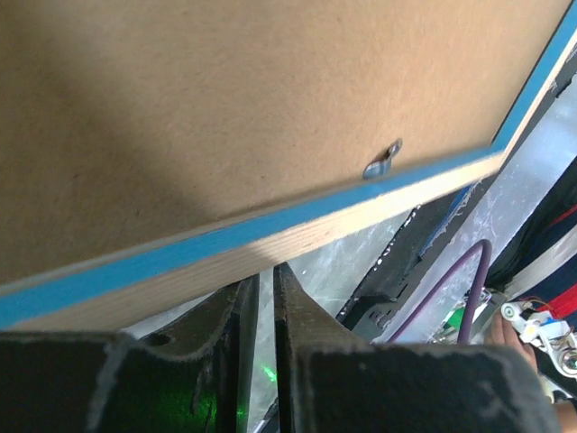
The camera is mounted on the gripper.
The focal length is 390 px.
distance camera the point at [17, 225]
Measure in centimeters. 7.4
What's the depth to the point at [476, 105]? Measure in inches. 7.6
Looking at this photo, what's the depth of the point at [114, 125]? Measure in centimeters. 7.6
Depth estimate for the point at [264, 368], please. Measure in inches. 9.1
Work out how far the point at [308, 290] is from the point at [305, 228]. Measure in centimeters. 8.0
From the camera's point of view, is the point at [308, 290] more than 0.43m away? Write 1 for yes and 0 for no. 0
